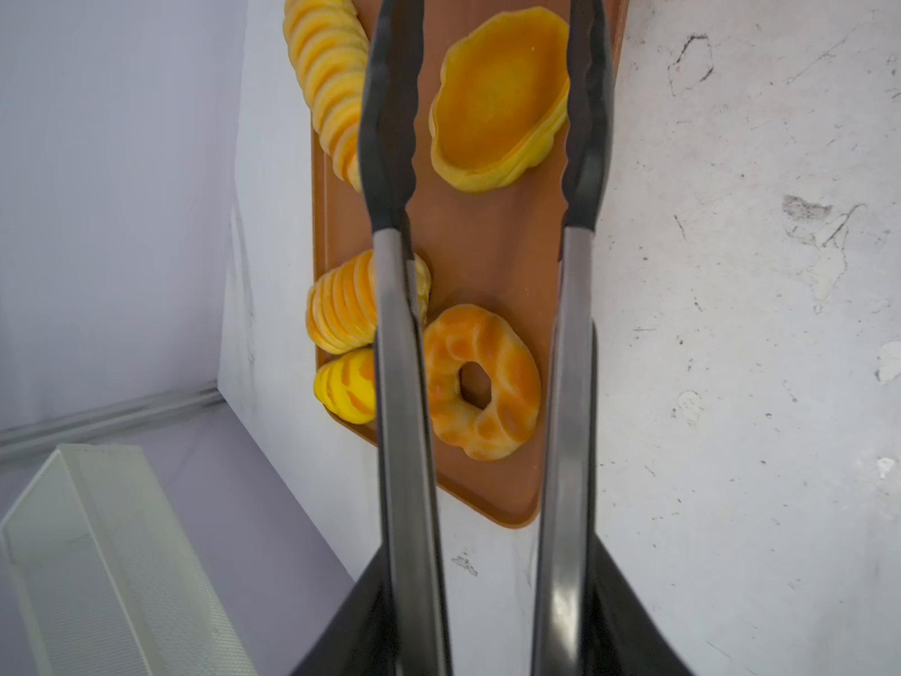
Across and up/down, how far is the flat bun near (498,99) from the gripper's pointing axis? right by 0.2 inches, up by 4.0 inches
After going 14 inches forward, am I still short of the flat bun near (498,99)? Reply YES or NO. NO
